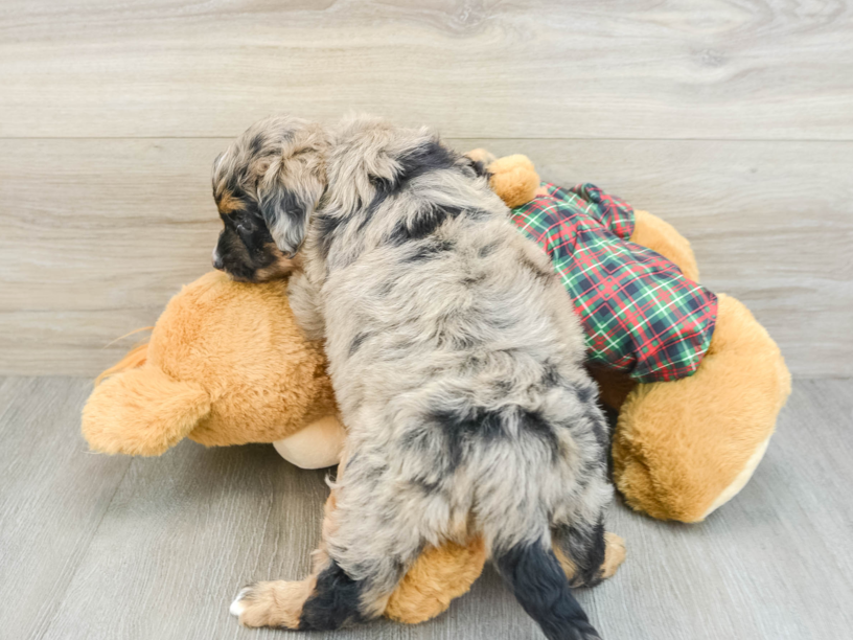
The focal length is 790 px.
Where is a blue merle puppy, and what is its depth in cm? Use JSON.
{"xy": [428, 372], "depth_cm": 38.7}
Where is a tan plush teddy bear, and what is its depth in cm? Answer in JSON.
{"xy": [292, 398], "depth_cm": 47.1}
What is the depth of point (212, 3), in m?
0.511
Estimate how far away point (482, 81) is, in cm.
53.4
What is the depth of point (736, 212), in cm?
57.6
